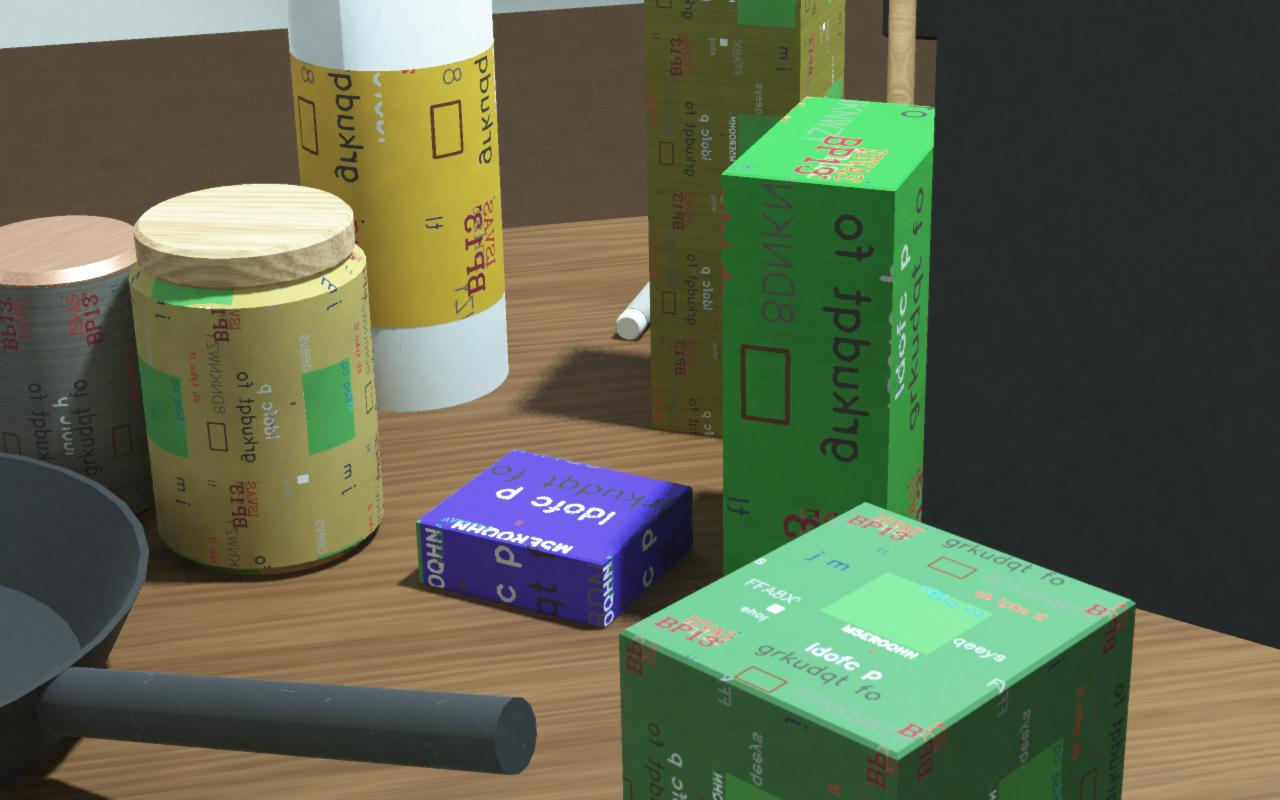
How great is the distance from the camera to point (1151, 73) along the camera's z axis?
592 mm

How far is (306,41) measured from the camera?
96.0 centimetres

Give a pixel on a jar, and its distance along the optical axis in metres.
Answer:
(257, 377), 0.833 metres

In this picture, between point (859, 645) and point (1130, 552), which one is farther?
point (1130, 552)

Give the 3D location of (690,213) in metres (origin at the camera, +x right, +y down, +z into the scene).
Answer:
(0.021, -0.077, 0.942)

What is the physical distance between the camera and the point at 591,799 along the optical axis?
2.383 ft

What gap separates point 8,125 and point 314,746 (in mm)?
4111

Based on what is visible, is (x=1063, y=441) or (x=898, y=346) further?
(x=898, y=346)

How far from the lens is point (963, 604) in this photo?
421 mm

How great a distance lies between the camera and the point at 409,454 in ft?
3.183

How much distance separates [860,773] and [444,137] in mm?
623

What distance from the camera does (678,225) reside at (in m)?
0.946

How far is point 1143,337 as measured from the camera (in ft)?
2.031

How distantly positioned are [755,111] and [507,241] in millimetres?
325

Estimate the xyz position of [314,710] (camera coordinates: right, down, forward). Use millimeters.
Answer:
(-94, 90, 663)

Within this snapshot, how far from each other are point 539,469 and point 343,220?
125mm

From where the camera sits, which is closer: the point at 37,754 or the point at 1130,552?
the point at 1130,552

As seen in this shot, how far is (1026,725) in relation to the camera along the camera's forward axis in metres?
0.404
